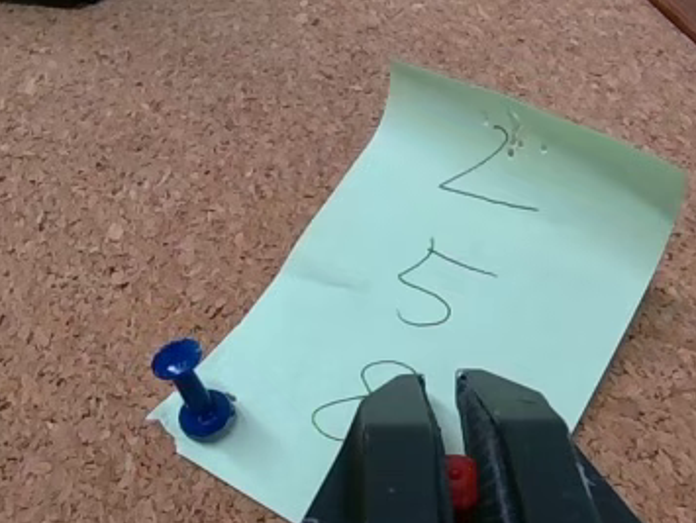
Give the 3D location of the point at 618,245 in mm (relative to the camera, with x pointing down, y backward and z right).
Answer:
(-2, -126, 44)

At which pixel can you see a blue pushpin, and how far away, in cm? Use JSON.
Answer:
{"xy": [195, 394], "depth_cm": 10.0}

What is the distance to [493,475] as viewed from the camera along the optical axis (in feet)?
0.253

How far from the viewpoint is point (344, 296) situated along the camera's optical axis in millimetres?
121

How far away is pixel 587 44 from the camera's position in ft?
0.560

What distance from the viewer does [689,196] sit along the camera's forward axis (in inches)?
5.31

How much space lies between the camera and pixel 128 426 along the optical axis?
0.106 meters

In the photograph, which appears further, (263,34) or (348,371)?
(263,34)

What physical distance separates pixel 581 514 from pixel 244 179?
92 mm

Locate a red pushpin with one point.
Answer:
[463,486]

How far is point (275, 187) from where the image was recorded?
0.140 m

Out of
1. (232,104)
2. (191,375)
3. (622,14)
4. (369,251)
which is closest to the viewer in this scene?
(191,375)

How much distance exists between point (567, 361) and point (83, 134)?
0.101 m

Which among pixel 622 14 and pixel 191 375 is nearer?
pixel 191 375

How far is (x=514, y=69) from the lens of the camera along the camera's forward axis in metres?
0.165

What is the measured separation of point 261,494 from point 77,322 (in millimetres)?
43

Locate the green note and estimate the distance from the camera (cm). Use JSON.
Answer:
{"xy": [473, 279], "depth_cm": 12.3}

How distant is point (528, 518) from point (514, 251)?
0.065 metres

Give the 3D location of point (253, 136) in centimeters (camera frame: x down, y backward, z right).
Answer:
(-2.4, -15.1, -1.8)

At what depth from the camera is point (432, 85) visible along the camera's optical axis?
0.505ft
